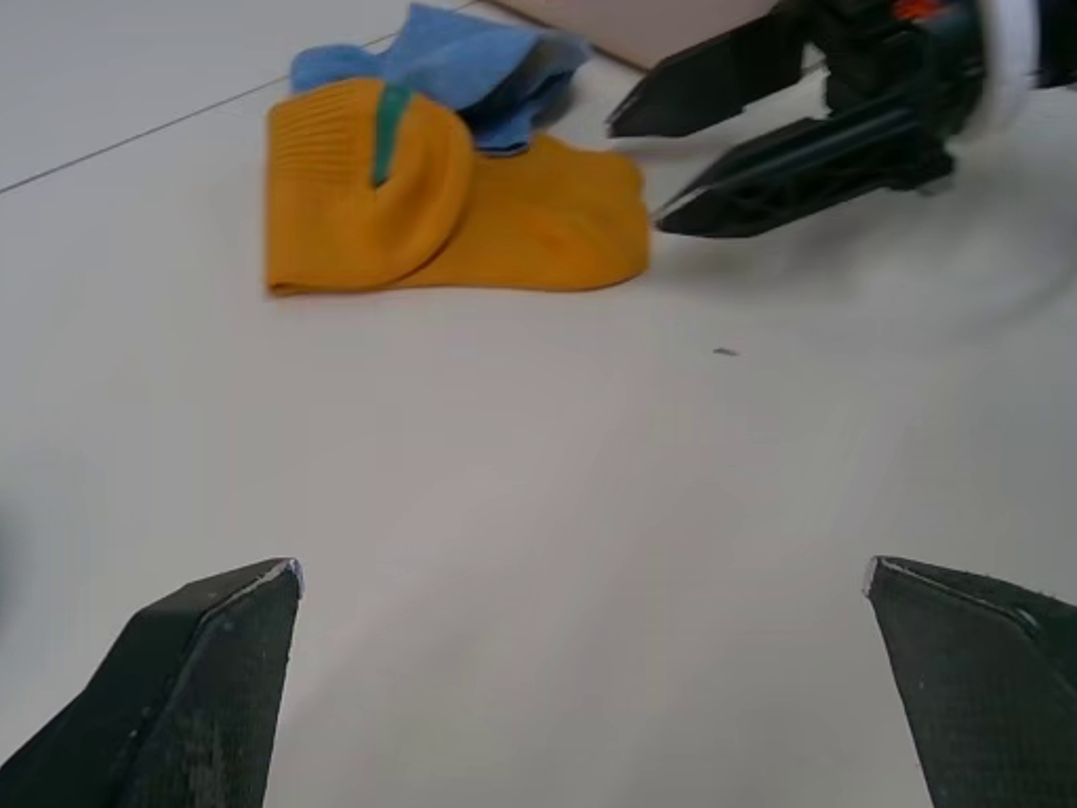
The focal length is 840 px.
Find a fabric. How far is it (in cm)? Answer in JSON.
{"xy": [503, 74], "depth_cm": 30.6}
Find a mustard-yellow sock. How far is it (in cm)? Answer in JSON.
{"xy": [550, 219], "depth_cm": 28.5}
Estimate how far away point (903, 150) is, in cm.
24.4
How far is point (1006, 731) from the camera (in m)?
0.07
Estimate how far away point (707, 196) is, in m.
0.26
